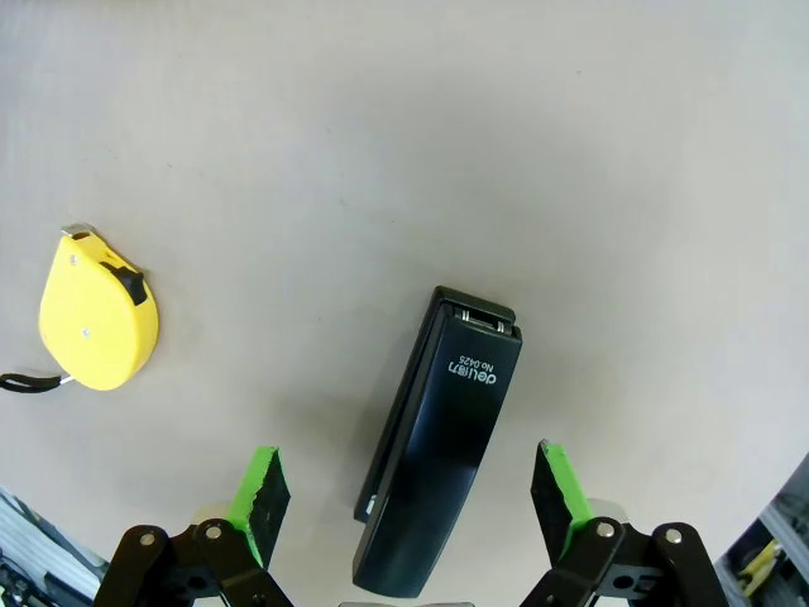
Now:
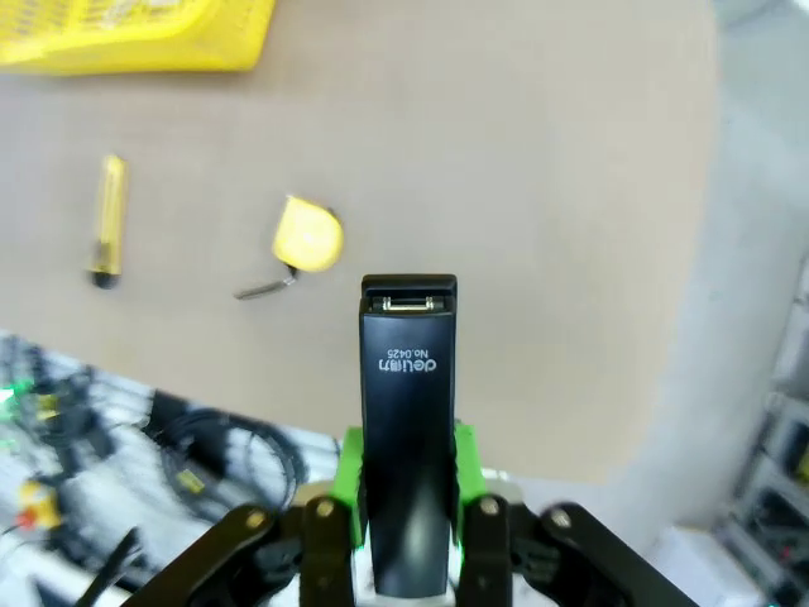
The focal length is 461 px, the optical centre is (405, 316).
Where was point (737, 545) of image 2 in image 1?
out of view
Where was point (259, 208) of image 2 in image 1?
[34, 228]
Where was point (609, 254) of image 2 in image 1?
[678, 474]
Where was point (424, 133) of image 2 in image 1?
[380, 134]
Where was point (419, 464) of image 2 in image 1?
moved
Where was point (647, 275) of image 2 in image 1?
[715, 505]
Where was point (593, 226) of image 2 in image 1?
[675, 426]
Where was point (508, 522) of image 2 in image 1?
on the gripper
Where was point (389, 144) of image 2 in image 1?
[288, 145]
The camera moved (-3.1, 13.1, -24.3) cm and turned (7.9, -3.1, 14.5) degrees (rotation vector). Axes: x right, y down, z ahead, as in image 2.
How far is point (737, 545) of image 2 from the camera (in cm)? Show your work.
Match in image 1: out of view, so can't triangulate
Depth ~ 132.9 cm
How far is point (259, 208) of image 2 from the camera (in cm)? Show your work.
Match in image 1: (34, 228)
Lens distortion: too large to triangulate
Depth ~ 42.1 cm
